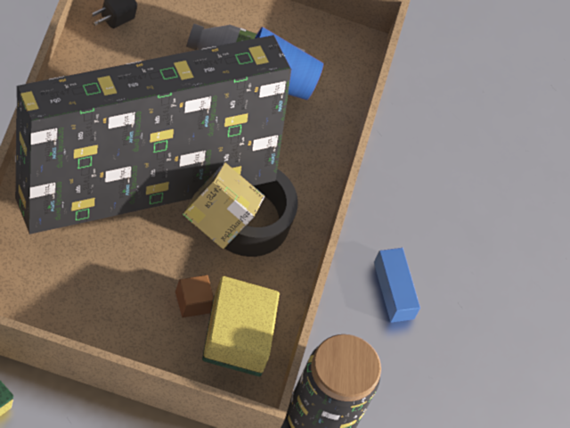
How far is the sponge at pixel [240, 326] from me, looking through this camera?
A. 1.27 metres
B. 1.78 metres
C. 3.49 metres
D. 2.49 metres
D
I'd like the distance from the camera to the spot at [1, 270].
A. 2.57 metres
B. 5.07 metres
A
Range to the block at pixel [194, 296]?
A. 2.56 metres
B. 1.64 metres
A
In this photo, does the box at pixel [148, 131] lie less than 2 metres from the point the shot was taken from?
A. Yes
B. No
B
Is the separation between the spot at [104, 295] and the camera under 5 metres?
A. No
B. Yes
B
